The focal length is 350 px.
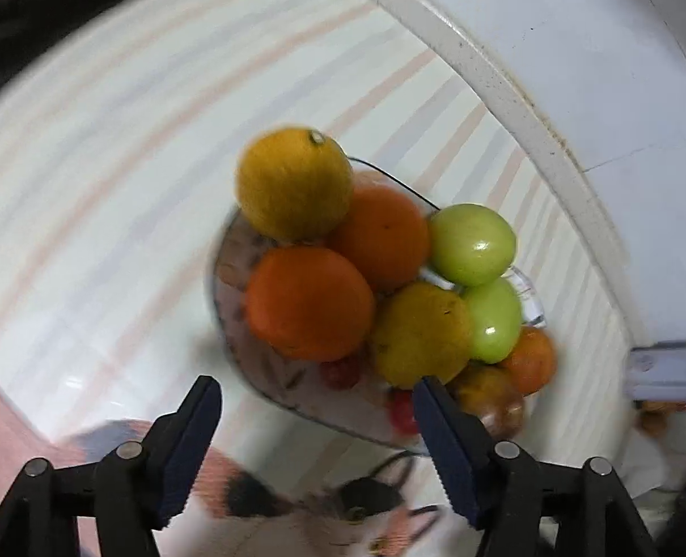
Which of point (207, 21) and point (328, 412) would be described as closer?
point (328, 412)

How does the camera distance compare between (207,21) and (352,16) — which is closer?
(207,21)

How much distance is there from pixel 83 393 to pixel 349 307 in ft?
0.547

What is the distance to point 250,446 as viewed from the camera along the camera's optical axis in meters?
0.194

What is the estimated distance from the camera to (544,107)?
11.54 inches

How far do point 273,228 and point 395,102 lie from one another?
0.626 ft

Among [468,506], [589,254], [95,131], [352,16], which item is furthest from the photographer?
[589,254]

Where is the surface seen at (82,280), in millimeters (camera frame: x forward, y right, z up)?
(166, -155, 0)

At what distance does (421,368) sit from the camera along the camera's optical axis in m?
0.180

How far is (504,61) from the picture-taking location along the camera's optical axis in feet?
0.920

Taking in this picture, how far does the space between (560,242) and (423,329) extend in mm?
282

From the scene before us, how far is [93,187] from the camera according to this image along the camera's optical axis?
0.174m

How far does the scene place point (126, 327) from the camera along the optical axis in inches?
6.89

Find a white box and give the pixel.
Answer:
[682,368]

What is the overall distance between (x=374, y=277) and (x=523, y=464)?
0.431 feet

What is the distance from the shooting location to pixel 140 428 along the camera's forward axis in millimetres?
169

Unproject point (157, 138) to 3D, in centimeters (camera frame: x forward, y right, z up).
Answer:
(19.4, -12.1, 9.4)

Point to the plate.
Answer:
(257, 362)

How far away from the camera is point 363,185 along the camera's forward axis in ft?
0.649
